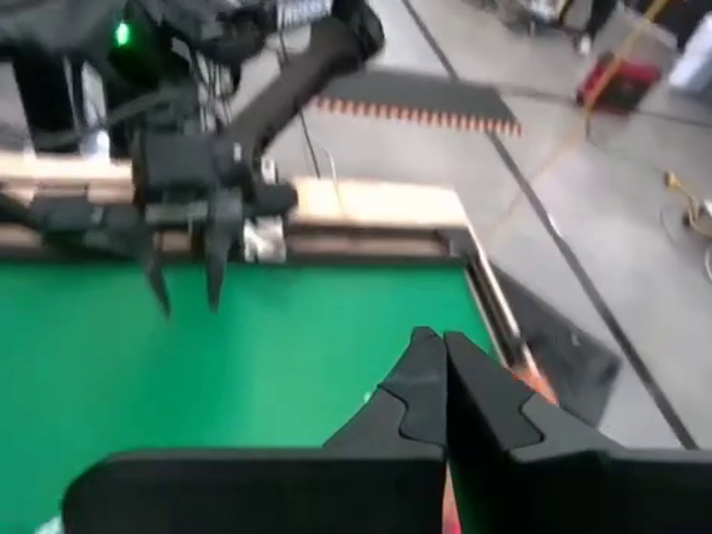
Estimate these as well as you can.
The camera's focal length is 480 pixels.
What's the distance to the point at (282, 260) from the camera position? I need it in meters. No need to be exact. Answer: 0.63
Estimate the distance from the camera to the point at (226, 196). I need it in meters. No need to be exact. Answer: 0.46
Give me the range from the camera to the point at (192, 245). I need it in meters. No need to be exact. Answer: 0.59
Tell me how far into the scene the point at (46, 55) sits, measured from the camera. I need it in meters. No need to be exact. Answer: 0.71
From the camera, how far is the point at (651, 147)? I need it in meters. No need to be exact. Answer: 3.42
